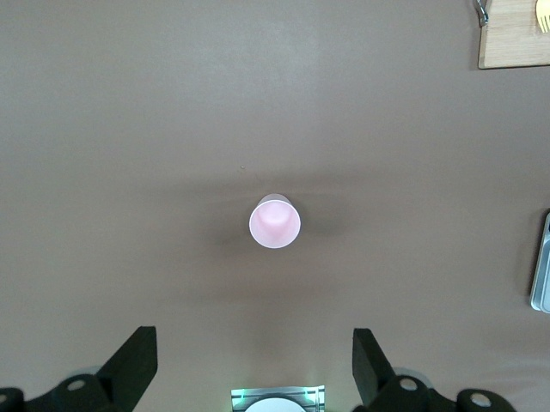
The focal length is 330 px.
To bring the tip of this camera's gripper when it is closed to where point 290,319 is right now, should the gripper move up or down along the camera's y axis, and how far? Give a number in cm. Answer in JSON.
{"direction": "down", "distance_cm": 15.4}

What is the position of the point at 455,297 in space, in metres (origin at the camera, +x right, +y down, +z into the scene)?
(0.349, 0.172, 0.647)

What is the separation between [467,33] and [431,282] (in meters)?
0.431

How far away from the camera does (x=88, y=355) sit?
0.665 m

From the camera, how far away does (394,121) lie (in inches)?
21.42

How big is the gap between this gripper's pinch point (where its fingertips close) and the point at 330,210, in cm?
44.0

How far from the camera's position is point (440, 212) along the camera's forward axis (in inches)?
23.37

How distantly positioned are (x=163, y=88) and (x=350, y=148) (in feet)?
1.030

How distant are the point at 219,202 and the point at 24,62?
1.188 feet

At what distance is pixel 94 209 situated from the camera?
22.62 inches

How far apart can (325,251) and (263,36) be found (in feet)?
1.219

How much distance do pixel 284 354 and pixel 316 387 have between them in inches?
4.49

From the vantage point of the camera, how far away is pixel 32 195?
56.3 cm

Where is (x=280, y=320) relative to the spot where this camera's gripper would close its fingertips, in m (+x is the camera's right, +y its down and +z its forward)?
(0.016, 0.155, 0.488)

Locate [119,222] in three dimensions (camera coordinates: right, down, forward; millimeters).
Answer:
(-277, 23, 583)

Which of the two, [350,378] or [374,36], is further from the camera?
[350,378]

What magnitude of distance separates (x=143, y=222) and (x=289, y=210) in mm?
263

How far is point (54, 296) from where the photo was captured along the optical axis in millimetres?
622

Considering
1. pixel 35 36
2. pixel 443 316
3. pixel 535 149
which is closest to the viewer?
pixel 35 36

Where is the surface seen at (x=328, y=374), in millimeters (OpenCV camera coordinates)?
(107, 347, 696)

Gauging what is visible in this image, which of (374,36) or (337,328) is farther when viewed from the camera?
(337,328)

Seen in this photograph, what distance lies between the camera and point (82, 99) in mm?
519

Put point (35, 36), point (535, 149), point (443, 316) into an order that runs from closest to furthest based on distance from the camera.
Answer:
point (35, 36) < point (535, 149) < point (443, 316)

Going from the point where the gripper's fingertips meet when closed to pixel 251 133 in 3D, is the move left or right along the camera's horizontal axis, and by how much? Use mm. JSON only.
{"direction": "left", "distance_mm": 33}

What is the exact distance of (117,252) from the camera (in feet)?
1.967

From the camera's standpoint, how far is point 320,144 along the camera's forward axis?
1.811 ft
